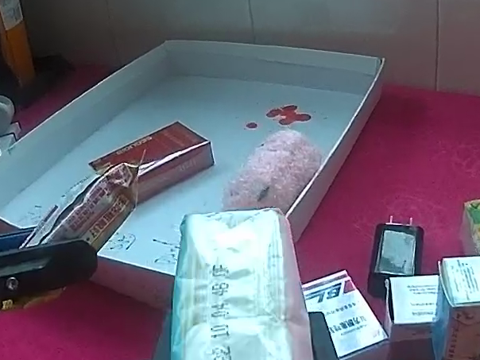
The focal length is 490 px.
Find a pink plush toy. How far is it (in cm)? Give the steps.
Pixel: (283, 163)
Opposite edges: (248, 159), (297, 198)
Span in pixels = √((297 - 248)² + (198 - 159)²) = 63 px
Physical span ≈ 3.9 cm
Distance from the camera = focal length · physical span / span in pixels = 490 · 3.9 / 63 = 30.3 cm
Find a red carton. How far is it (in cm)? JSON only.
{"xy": [172, 152], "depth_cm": 37.0}
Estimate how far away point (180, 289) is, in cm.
9.8
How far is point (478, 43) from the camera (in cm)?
41.9
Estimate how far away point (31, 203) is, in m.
0.38
